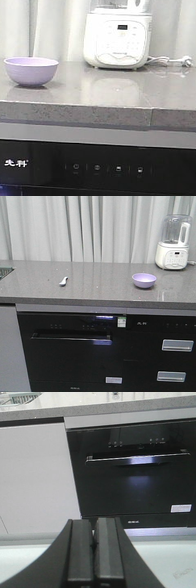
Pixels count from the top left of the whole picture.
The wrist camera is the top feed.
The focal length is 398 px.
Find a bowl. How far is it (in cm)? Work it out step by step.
Location: (31, 71)
Opposite edges: (6, 72), (56, 72)
Size in pixels = 56 − 6 = 50 px
True size ≈ 11.7 cm
Depth = focal length × true size ÷ size in pixels = 398 × 11.7 ÷ 50 = 93.1 cm
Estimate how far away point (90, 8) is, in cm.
133.8
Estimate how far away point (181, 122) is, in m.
0.826
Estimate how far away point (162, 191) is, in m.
0.891
